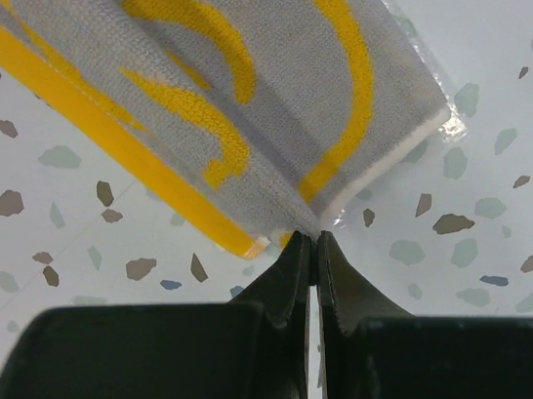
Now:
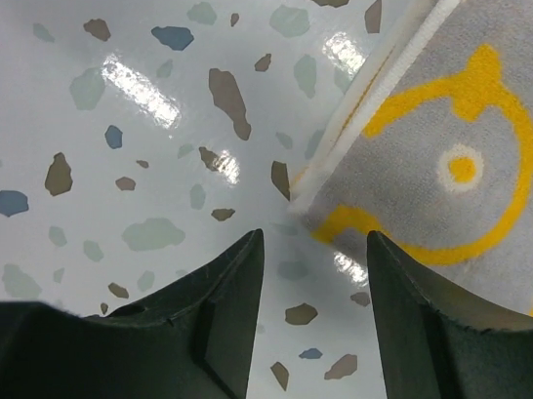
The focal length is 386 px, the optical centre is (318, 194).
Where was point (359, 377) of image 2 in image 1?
[29, 217]
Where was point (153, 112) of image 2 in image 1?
out of view
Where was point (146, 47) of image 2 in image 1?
out of view
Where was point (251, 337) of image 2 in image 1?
on the gripper
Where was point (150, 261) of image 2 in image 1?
out of view
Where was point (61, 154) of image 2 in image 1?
out of view
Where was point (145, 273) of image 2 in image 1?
out of view
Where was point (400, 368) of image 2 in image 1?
on the gripper
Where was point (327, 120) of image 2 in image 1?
out of view
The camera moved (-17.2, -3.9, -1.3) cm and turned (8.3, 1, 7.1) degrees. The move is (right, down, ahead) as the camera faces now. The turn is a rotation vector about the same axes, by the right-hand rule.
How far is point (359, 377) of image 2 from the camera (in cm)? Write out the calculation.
In image 1: (29, 217)
Lens distortion: small
With the camera's turn undone = (29, 217) rotated by (-8.3, -1, -7.1) degrees = (19, 312)
Disparity in x = 19 - 359 = -340 px
Pixels from centre = 19 - 318 = -299 px
Depth = (focal length × move right - pixels from centre × move ahead) / disparity = (386 × (-17.2) - (-299) × (-1.3)) / (-340) = (-6639.2 - 388.7) / (-340) = -7027.9 / (-340) = 20.7 cm
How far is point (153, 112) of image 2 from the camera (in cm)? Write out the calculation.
In image 1: out of view, so can't triangulate
Estimated depth ≈ 16.0 cm
